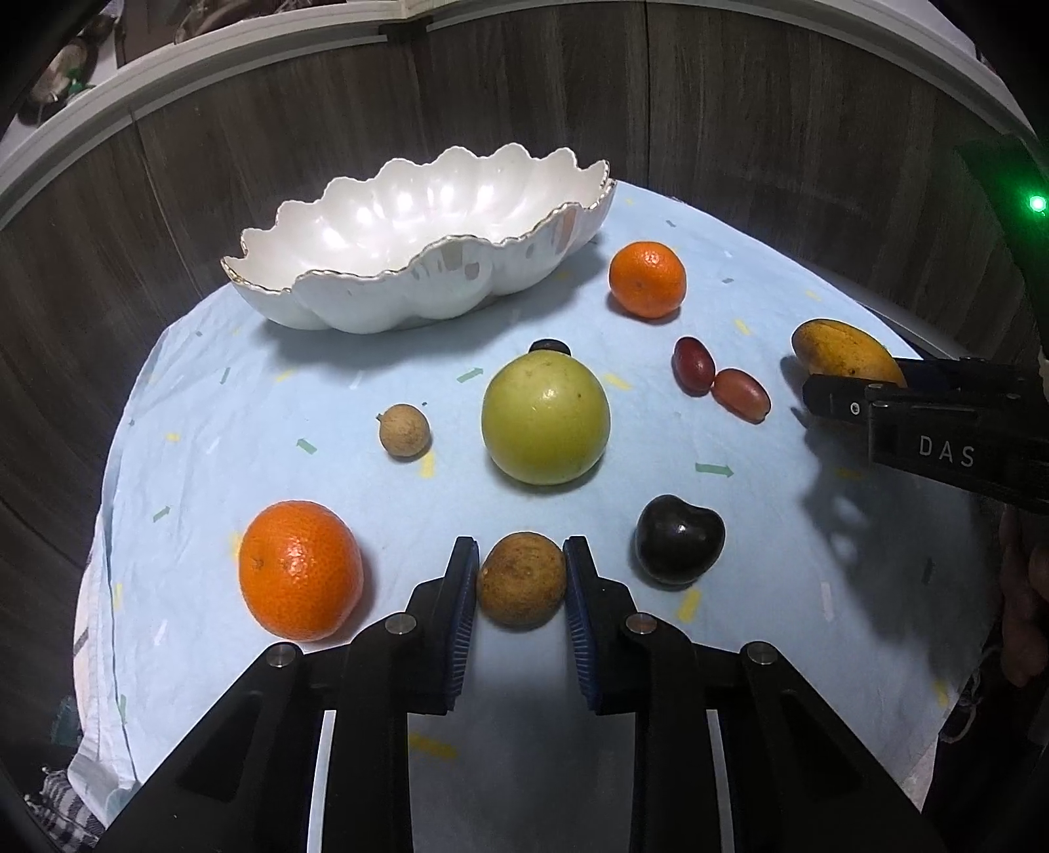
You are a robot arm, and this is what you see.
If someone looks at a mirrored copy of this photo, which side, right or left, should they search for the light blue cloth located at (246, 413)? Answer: right
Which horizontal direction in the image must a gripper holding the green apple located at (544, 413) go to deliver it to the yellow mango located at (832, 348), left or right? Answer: right
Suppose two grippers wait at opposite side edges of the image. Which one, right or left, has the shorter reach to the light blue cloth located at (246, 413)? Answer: left
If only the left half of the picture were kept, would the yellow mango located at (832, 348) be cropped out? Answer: yes
